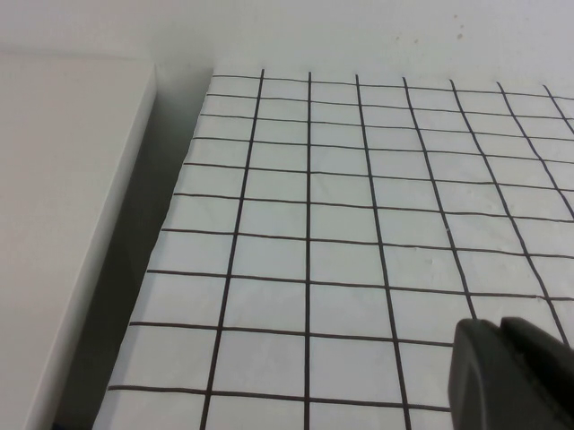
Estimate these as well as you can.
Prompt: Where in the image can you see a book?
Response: I don't see a book.

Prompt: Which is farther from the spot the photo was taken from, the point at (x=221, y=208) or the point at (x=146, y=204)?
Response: In terms of distance to the camera, between the point at (x=221, y=208) and the point at (x=146, y=204) the larger belongs to the point at (x=146, y=204).

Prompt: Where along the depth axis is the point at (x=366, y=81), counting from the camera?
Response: The point at (x=366, y=81) has a depth from the camera of 564 mm.

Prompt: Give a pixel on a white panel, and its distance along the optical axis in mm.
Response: (x=63, y=225), 367 mm

